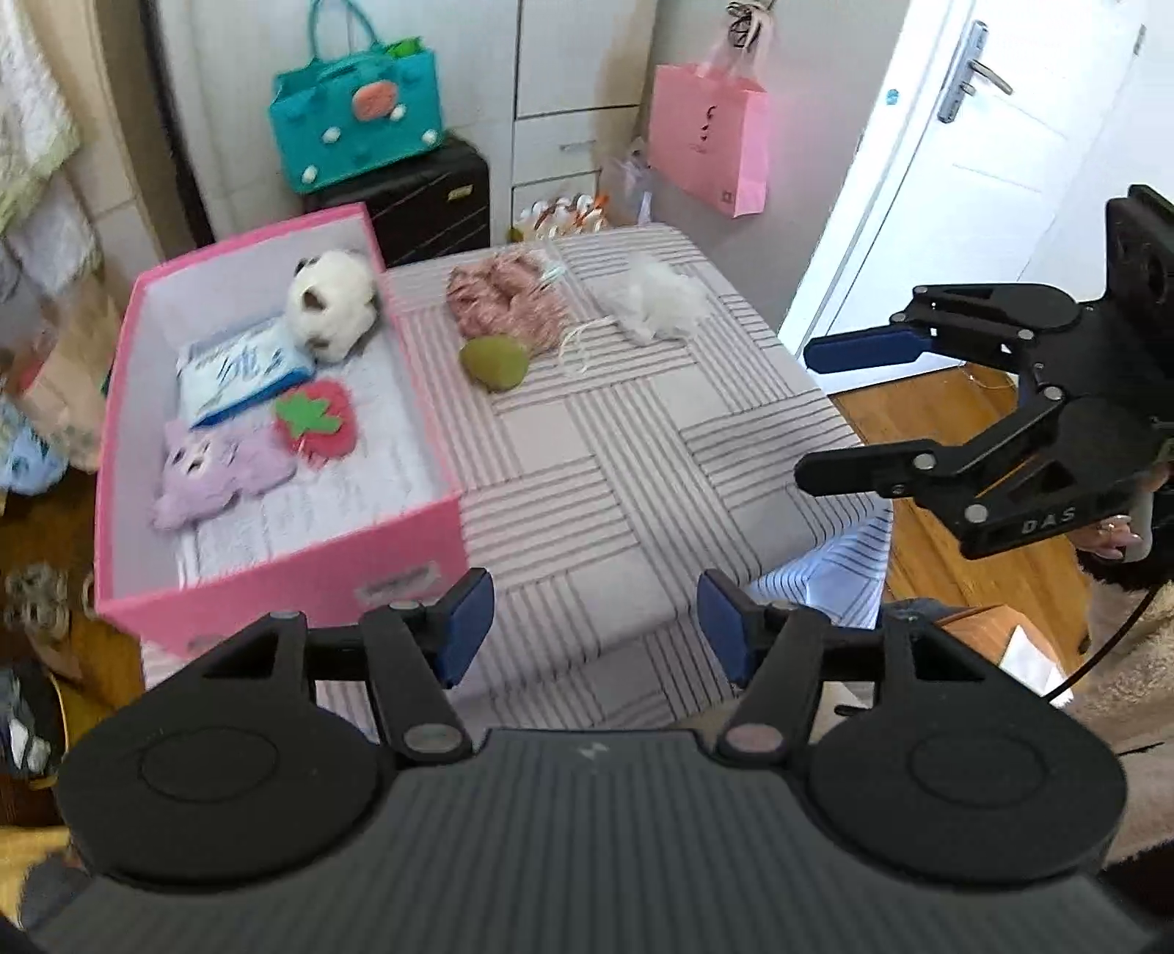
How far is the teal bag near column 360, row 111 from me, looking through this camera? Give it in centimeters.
71 cm.
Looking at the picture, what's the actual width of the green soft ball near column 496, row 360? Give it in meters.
0.05 m.
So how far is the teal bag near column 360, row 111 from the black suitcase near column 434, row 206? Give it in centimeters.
24 cm.
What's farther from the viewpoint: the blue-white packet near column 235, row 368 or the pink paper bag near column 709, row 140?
The pink paper bag.
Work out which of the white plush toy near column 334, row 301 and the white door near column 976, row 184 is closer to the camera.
The white plush toy.
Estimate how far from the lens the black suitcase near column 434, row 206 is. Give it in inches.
36 in.
